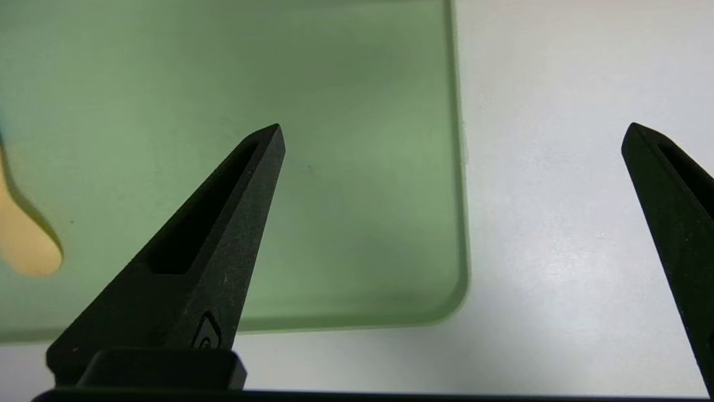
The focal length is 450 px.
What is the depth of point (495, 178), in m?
0.318
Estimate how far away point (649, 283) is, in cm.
31.8
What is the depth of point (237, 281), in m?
0.084
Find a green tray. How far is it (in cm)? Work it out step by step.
Location: (149, 56)
Edge pixels: (5, 149), (459, 130)
Apparent size = √((459 − 5)² + (149 − 130)²) = 454 px
True size ≈ 33.4 cm
Distance = focal length × true size ÷ apparent size = 450 × 33.4 ÷ 454 = 33.1 cm
